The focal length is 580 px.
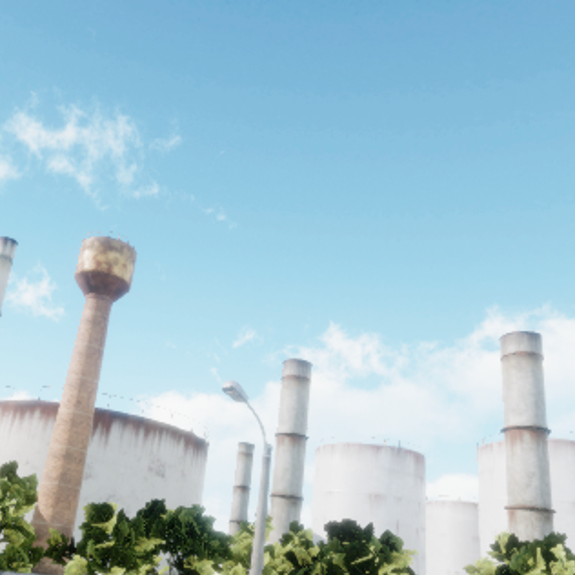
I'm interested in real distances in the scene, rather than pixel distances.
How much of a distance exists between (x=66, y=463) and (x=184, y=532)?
33.6 meters

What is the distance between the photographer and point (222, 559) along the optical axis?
37249 mm

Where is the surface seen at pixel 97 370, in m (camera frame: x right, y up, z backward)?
(-24.03, -10.72, -69.05)

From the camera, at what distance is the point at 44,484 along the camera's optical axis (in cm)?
6115

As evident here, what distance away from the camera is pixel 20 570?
25.3 metres

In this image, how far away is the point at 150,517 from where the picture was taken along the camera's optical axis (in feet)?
121

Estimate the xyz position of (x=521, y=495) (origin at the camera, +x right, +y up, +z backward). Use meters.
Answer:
(30.24, -28.53, -80.59)

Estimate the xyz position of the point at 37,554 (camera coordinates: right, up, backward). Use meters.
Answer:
(-12.24, -13.12, -25.52)

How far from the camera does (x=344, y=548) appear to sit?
40.4 metres

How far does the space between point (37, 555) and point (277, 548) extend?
24.8 meters

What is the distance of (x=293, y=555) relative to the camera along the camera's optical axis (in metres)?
45.8

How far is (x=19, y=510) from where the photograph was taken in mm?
26569

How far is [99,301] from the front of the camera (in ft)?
237

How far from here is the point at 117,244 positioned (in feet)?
243
